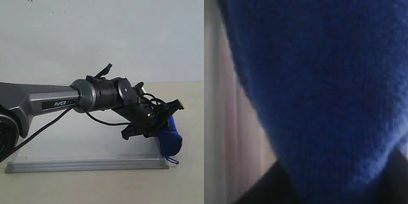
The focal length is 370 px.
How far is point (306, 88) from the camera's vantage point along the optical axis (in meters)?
0.088

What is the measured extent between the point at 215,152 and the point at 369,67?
7.6 cm

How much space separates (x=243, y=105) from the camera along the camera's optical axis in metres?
0.145

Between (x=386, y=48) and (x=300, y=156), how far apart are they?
33mm

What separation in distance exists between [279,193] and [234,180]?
63mm

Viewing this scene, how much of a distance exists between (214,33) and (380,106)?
7.4 centimetres

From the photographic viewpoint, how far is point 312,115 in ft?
0.292

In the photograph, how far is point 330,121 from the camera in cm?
8.9

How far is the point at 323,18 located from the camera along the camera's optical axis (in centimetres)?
8.5

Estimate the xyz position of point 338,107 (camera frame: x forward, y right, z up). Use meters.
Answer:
(0.088, 0.008, -0.001)

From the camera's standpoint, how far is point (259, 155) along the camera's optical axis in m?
0.151

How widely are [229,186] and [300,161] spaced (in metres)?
0.061

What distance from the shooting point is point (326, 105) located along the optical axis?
0.088 meters

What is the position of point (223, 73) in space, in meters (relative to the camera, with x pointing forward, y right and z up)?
(0.139, -0.030, 0.010)

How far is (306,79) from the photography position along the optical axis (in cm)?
8.8

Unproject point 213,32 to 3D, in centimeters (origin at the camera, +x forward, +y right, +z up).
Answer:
(13.6, -3.2, 2.5)

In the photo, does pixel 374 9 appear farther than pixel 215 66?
No

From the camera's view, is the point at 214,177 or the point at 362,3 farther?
the point at 214,177

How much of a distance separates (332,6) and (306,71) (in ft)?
0.053

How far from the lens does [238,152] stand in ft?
0.476

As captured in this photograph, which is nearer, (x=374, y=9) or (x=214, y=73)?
(x=374, y=9)
